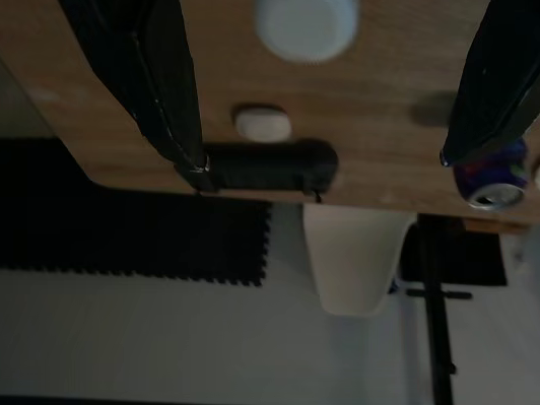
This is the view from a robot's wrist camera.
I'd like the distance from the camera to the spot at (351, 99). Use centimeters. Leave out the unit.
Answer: 40.1
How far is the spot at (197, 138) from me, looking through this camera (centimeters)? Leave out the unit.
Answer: 10.5
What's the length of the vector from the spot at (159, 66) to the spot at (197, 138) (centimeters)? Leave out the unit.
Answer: 3.1
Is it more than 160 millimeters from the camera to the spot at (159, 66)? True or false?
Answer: False.
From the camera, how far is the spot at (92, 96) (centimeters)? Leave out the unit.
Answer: 43.0
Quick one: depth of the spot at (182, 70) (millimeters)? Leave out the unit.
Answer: 88
